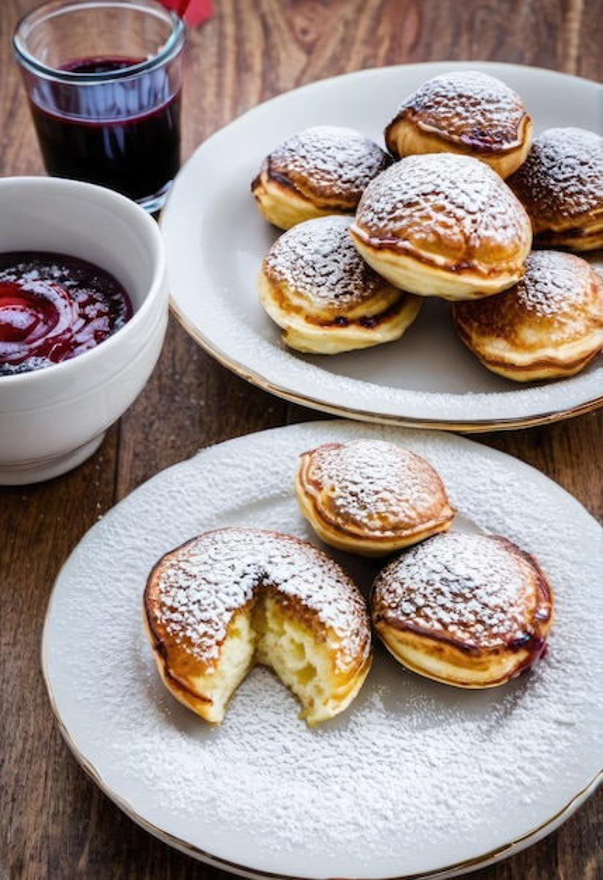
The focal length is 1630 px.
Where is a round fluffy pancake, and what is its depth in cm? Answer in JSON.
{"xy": [256, 620], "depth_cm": 43.1}
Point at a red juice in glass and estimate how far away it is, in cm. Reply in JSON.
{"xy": [113, 131], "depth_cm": 55.7}
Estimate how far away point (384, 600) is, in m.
0.428
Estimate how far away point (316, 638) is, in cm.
41.8
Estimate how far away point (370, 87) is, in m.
0.611
